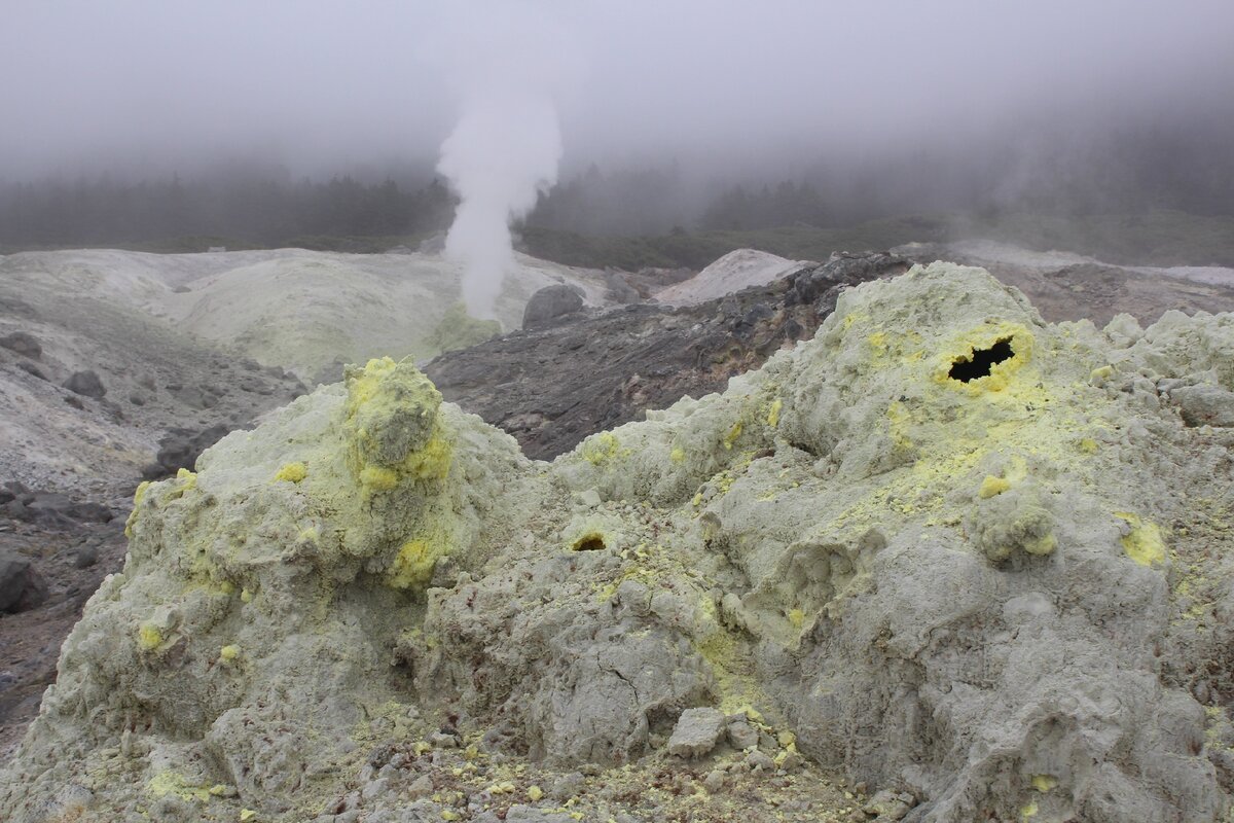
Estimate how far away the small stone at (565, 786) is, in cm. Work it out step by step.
Edge pixels: (551, 786), (585, 786)
True size: about 13.2 cm
Size in pixels = 585 - 551 = 34 px
Focal length: about 1020 px
Depth = focal length * true size / size in pixels = 1020 * 13.2 / 34 = 396.0 cm
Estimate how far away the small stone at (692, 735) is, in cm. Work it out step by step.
Edge pixels: (672, 732), (724, 732)
True size: about 20.8 cm
Size in pixels = 724 - 672 = 52 px
Depth = focal length * true size / size in pixels = 1020 * 20.8 / 52 = 408.0 cm
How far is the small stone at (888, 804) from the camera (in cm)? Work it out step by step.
Edge pixels: (863, 807), (912, 807)
True size: about 17.1 cm
Size in pixels = 912 - 863 = 49 px
Depth = focal length * true size / size in pixels = 1020 * 17.1 / 49 = 356.0 cm
